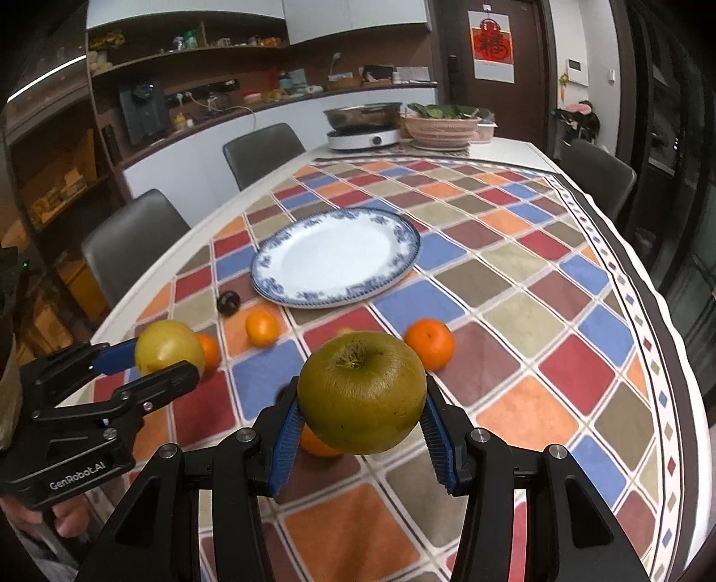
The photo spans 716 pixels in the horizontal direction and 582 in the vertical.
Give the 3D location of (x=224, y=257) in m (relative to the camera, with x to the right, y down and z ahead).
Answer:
(-0.218, -0.081, 0.395)

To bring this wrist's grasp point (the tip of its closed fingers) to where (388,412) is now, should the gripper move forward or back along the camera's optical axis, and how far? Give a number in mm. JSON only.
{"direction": "back", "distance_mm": 46}

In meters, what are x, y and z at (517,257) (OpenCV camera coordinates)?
(0.194, -0.064, 0.304)

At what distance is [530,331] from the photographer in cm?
22.5

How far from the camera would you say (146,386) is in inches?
3.94

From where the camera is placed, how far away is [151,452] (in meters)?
0.173

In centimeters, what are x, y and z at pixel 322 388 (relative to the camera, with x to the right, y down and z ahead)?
(-1.3, 2.6, 8.8)

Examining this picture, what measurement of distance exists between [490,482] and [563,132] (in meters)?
2.390

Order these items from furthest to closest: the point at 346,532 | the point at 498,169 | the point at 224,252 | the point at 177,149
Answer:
the point at 177,149 → the point at 498,169 → the point at 224,252 → the point at 346,532

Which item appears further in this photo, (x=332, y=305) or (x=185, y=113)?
(x=185, y=113)

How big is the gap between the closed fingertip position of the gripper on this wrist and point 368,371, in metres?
0.043

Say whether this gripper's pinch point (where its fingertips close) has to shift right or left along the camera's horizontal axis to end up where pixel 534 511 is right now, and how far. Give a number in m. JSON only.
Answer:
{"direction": "right", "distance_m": 0.047}

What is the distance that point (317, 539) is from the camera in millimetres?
130

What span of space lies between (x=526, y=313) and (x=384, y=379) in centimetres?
22.0

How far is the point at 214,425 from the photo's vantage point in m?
0.196

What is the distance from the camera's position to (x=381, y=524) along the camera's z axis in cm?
13.5

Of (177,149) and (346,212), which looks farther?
(177,149)

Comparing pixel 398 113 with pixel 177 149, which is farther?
pixel 177 149

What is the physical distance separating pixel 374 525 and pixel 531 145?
1245 mm

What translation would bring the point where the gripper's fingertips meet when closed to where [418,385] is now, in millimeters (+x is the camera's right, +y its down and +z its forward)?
(18, -10, -37)

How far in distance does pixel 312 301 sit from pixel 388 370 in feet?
0.630

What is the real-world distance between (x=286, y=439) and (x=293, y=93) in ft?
7.786

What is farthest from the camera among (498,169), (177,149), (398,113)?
(177,149)

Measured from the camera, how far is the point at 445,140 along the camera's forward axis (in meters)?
0.656

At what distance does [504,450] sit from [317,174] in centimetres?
70.2

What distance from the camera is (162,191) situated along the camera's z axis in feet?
2.618

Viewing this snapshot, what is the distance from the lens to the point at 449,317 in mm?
251
